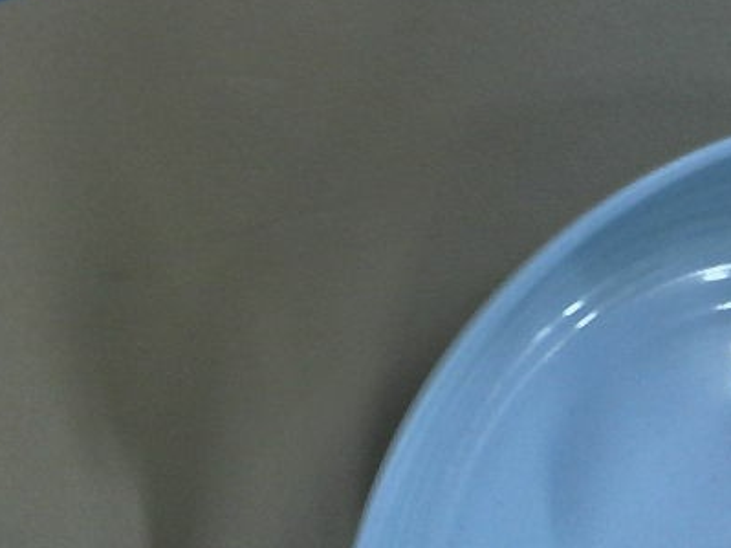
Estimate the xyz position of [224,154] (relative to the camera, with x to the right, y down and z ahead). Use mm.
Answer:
(-26, -22, 153)

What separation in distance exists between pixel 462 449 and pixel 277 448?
0.115ft

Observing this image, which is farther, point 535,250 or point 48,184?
point 535,250

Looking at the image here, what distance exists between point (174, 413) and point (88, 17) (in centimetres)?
7.3

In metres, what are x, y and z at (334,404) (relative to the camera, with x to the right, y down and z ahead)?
(-0.006, 0.025, 0.167)

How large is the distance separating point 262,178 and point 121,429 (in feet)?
0.174

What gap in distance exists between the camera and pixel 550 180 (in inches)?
6.80

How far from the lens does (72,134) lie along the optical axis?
145 mm

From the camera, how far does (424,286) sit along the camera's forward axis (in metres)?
0.168

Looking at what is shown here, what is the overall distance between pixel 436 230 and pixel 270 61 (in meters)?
0.046

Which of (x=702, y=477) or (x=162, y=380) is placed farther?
(x=702, y=477)

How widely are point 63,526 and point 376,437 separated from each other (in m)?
0.061

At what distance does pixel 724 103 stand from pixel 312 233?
0.091 meters

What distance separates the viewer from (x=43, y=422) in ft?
0.497

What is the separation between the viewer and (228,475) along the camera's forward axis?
0.535 feet

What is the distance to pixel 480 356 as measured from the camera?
6.37 inches

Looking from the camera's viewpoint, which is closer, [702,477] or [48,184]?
[48,184]

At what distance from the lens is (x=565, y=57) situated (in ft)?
0.556

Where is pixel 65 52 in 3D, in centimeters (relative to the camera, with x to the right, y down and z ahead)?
(-5.2, -3.8, 14.2)

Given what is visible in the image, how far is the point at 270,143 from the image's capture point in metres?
0.155

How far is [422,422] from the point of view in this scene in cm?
16.1
